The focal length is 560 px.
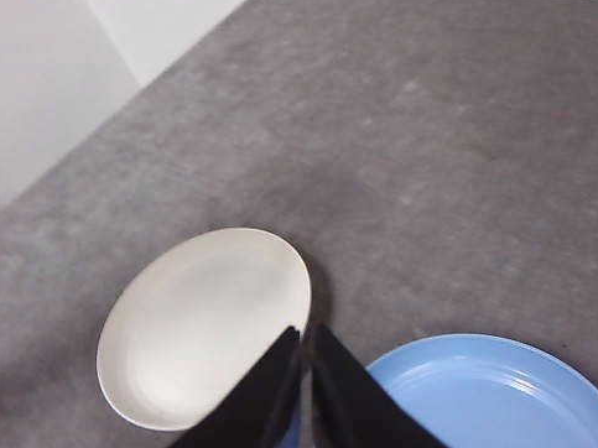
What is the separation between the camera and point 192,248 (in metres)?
0.562

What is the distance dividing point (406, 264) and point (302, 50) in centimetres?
42.2

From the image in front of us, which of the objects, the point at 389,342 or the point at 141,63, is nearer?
the point at 389,342

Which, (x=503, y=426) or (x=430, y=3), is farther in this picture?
(x=430, y=3)

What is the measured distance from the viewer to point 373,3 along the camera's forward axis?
807mm

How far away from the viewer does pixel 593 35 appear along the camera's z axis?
60.0 centimetres

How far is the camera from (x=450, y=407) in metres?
0.387

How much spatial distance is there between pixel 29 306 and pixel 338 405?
61.0 centimetres

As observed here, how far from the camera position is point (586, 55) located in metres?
0.583

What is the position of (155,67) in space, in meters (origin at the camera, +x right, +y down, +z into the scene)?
(-0.384, -0.420, 1.489)

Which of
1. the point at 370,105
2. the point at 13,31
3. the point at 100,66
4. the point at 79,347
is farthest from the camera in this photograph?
the point at 100,66

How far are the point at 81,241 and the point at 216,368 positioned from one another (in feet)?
0.915

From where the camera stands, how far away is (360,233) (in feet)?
1.728

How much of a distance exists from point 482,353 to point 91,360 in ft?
1.170

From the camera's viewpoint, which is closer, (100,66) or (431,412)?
(431,412)

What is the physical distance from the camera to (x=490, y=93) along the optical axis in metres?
0.594

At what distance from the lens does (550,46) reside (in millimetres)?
611

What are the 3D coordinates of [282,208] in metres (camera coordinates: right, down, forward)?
(-0.017, -0.016, 0.585)

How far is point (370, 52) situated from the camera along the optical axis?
28.49 inches

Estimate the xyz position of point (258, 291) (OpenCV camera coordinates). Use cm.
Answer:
(-3.8, 6.2, 51.7)

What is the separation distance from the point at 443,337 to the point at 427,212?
0.147 metres

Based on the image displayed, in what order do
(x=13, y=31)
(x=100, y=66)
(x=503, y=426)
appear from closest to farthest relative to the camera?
(x=503, y=426) → (x=13, y=31) → (x=100, y=66)

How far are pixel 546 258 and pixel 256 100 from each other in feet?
1.419
